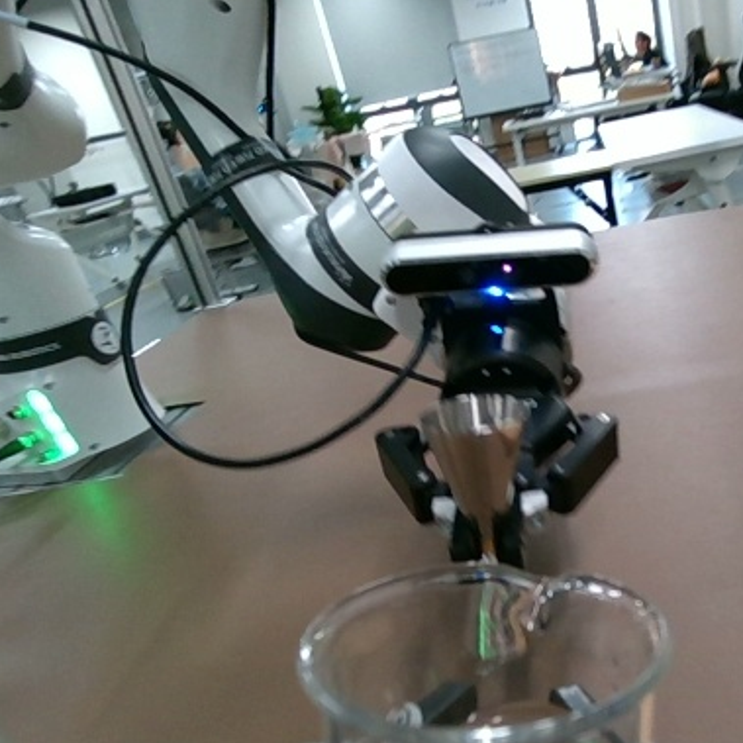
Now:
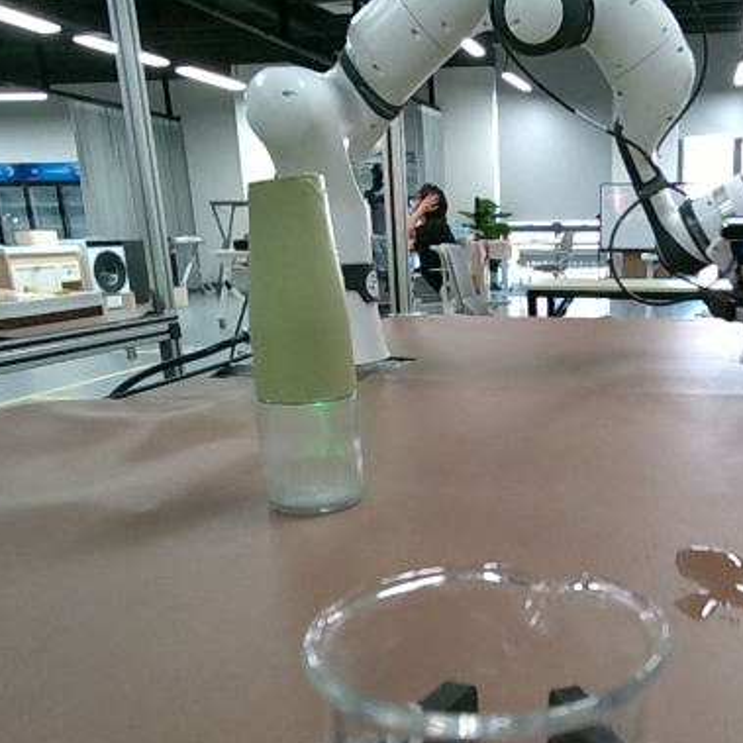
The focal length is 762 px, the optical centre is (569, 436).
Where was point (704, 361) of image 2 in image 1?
hidden
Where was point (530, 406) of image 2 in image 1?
[325, 485]
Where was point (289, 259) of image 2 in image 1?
out of view
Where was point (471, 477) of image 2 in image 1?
[212, 699]
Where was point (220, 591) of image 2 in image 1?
out of view
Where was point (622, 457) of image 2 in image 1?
hidden
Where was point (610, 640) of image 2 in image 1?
moved
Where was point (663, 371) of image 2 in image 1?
hidden
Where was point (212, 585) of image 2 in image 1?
out of view
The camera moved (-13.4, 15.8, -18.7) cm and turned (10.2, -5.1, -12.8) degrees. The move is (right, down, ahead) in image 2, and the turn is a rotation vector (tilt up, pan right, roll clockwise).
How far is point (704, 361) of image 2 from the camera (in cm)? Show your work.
Match in image 1: hidden, so can't triangulate
Depth ≈ 115.2 cm
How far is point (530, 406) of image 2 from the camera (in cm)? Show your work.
Match in image 1: (325, 485)
Lens distortion: small
Without the rotation = (325, 485) rotated by (-10.2, 5.1, 12.8) degrees = (373, 572)
Parallax in y = 572 - 406 = 166 px
Pixels from centre = 572 - 436 = 136 px
Depth = (focal length * move down - pixels from centre * move ahead) / parallax = (762 * 15.8 - 136 * (-18.7)) / 166 = (12039.6 - (-2543.2)) / 166 = 14582.8 / 166 = 87.8 cm
